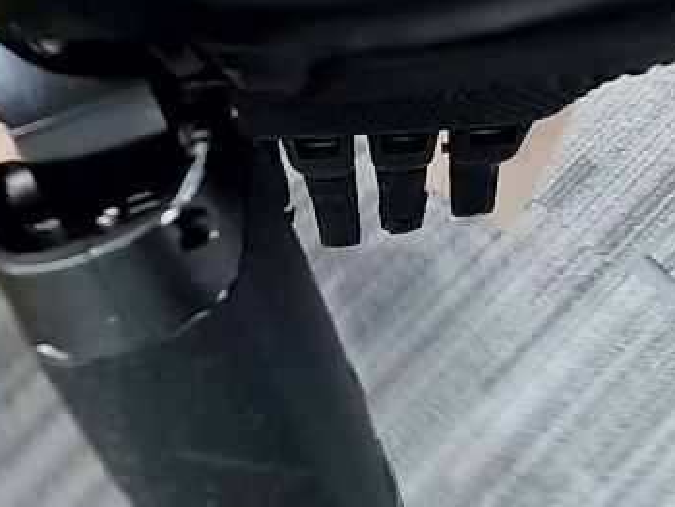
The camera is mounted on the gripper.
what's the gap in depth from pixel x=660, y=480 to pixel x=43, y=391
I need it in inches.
Roughly 3.2 inches.

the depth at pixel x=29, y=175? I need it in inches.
Roughly 2.8 inches.

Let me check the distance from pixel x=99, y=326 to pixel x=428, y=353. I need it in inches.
Roughly 20.1 inches.

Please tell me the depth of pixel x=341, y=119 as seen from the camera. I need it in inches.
Roughly 2.6 inches.

